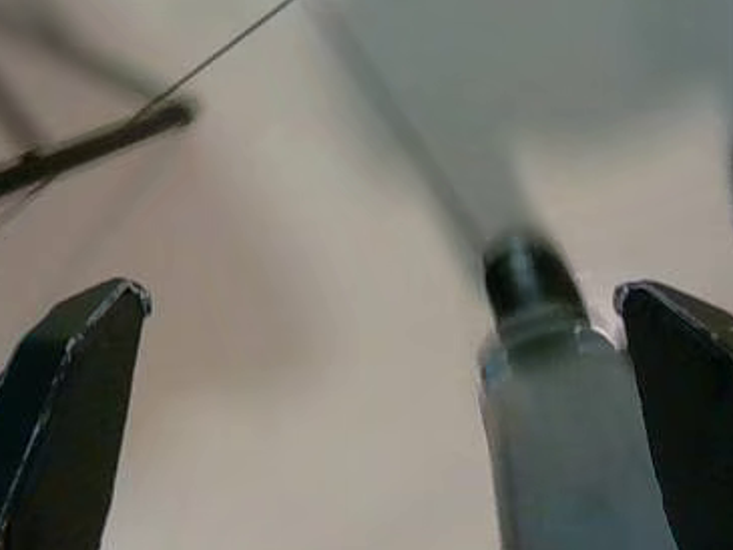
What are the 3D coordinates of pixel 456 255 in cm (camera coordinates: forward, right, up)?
(68.2, 7.4, 1.7)

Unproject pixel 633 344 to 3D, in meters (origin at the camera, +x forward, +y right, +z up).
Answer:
(0.116, 0.037, -0.009)

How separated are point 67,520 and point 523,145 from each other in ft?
1.964

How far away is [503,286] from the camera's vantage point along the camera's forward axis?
2.139 feet

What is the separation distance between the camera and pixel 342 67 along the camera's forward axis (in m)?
0.647

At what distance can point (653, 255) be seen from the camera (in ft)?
2.171

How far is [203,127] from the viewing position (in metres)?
0.677

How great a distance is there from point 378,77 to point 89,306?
0.573 m

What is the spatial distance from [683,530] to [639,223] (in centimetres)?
58.8

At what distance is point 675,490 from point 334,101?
22.91 inches

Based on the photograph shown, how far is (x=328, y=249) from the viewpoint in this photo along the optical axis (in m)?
0.695

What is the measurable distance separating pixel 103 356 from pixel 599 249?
24.01 inches

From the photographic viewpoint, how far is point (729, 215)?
2.120 ft

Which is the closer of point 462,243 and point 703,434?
point 703,434

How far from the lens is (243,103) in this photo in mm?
667

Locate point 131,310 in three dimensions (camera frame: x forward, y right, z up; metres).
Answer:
(0.108, -0.031, -0.005)

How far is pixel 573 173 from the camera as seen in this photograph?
650 millimetres

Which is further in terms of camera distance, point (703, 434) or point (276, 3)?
point (276, 3)

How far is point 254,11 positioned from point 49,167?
0.664 feet

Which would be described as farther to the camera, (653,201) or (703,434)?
(653,201)

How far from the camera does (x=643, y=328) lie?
0.367 feet
